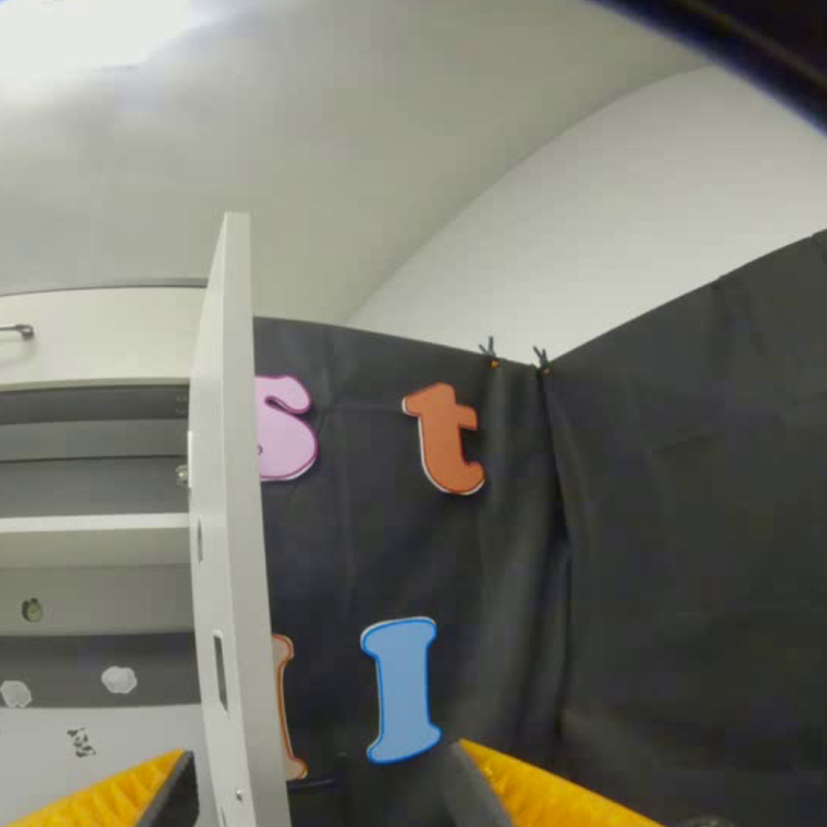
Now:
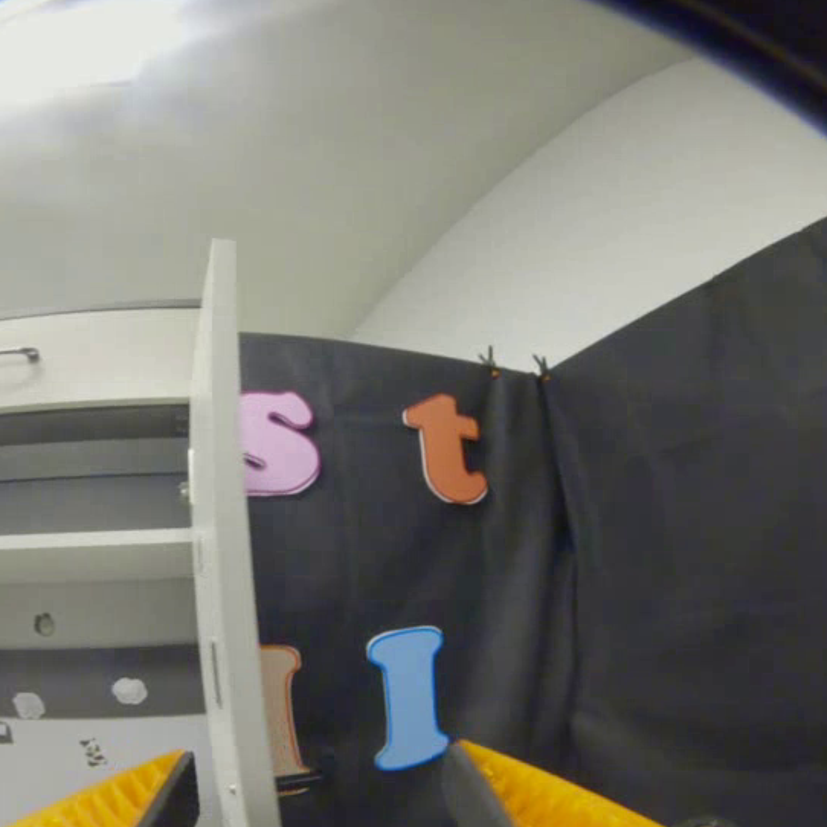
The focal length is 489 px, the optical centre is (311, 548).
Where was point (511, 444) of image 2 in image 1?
[510, 436]
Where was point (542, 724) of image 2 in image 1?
[534, 719]
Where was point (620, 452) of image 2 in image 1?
[619, 447]
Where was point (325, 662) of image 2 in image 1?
[318, 653]
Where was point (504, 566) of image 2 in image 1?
[499, 559]
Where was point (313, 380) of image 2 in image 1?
[312, 365]
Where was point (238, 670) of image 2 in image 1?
[248, 664]
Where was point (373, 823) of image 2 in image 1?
[366, 818]
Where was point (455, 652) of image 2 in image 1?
[449, 644]
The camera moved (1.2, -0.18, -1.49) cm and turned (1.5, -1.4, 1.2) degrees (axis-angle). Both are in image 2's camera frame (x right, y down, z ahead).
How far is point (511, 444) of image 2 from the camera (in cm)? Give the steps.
Same point in image 1: (510, 436)
Lens distortion: too large to triangulate
Depth by eye: about 101.6 cm
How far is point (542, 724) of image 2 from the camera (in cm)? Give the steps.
Same point in image 1: (534, 719)
Lens distortion: too large to triangulate
Depth by eye: about 87.9 cm
